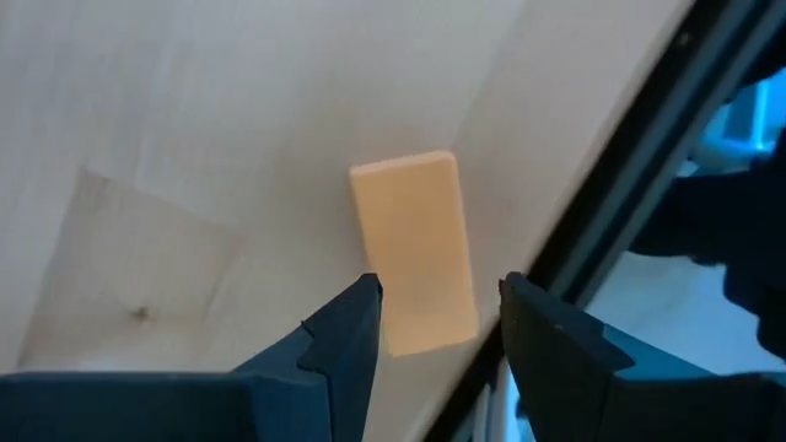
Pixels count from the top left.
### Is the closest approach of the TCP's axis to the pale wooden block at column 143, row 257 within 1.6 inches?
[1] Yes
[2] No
[2] No

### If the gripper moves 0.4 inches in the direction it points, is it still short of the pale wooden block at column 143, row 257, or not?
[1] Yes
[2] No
[1] Yes

